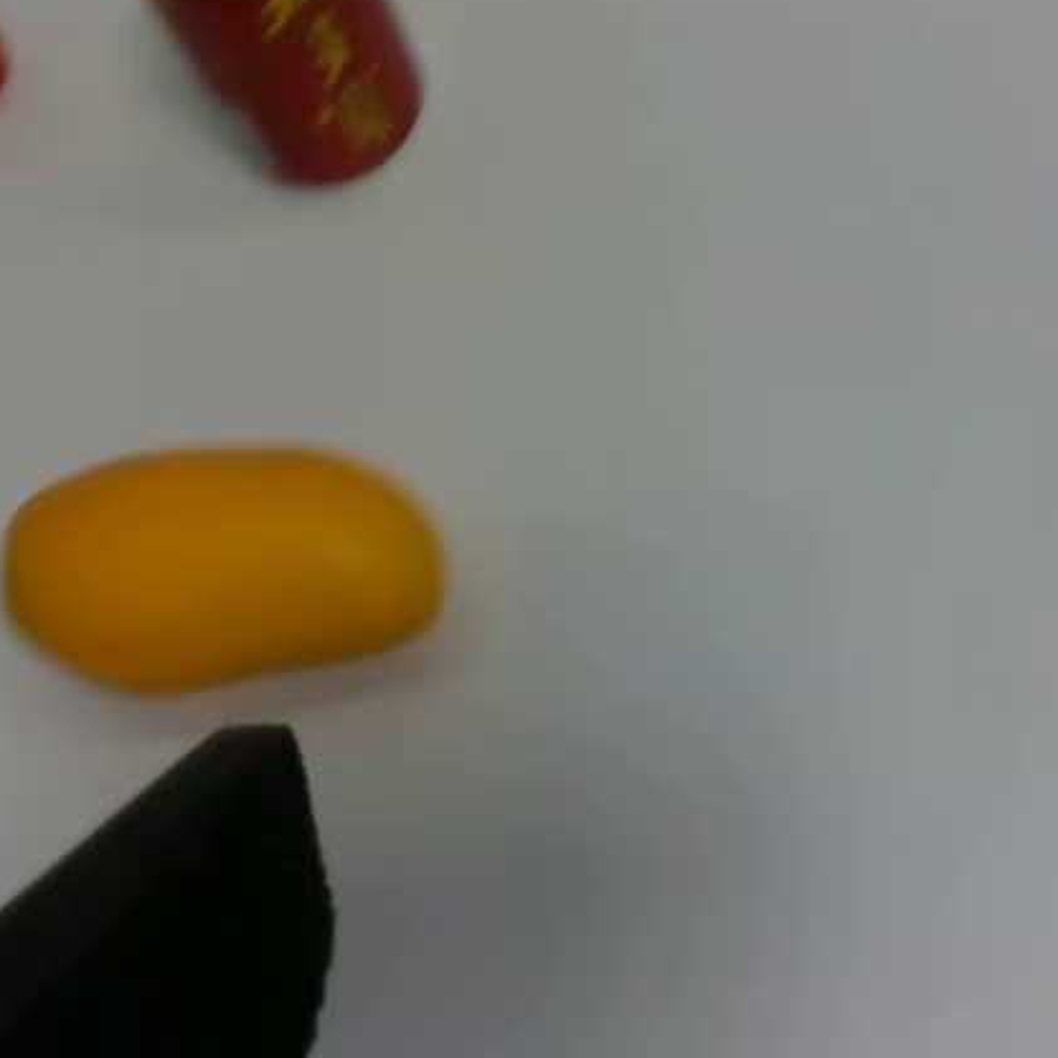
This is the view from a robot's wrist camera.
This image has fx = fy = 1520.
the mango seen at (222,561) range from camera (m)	0.377
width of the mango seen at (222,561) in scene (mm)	59
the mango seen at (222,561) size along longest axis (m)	0.105
